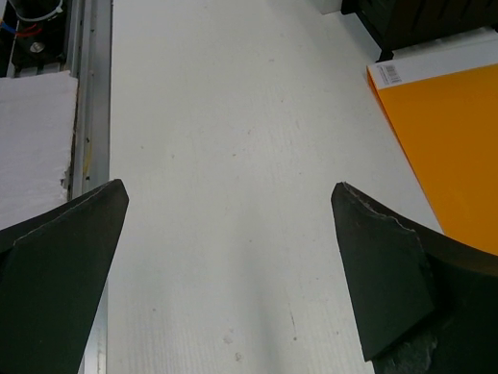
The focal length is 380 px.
If a finger tracing straight across the picture must touch the orange folder near (x=485, y=135) before the metal rail near (x=95, y=58), does it start from the left or right? Right.
For someone standing across from the camera and looking straight back at it, is the metal rail near (x=95, y=58) to the left or right of the orange folder near (x=485, y=135)? Right.
Looking from the bottom of the picture upward, is the orange folder near (x=485, y=135) seen earlier than the metal rail near (x=95, y=58)? Yes.
